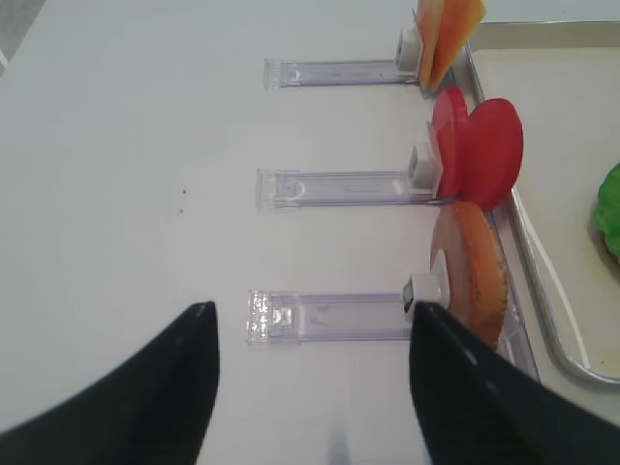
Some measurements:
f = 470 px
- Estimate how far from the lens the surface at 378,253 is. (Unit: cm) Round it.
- 34 cm
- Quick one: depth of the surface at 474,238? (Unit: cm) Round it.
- 24 cm
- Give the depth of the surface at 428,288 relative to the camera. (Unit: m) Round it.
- 0.27 m
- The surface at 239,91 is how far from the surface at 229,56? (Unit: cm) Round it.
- 5 cm
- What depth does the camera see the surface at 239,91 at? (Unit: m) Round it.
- 0.45 m
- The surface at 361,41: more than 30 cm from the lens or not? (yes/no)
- yes
